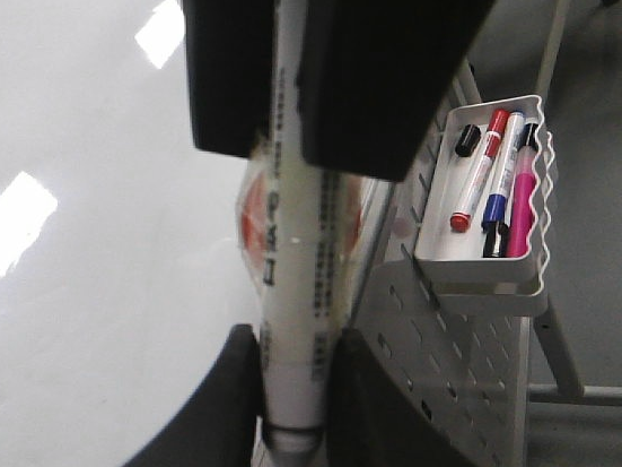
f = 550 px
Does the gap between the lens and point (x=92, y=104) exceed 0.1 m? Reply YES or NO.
YES
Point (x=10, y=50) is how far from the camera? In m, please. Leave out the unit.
0.272
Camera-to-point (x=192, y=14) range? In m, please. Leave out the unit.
0.113
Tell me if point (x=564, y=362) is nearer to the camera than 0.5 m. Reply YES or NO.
NO
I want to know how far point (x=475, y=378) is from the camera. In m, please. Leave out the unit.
0.547
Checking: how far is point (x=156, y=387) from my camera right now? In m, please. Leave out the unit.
0.204
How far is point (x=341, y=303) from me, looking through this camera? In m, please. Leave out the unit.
0.111
